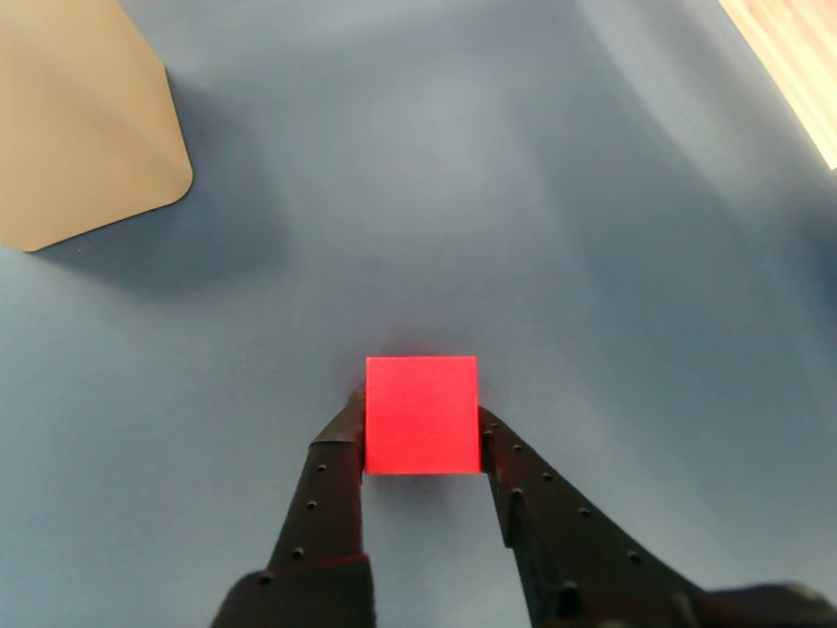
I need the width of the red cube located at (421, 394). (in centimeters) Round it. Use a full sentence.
The real-world width of the red cube located at (421, 394) is close to 3 centimeters.

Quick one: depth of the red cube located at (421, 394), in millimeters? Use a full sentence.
The range from the camera to the red cube located at (421, 394) is 133 millimeters.

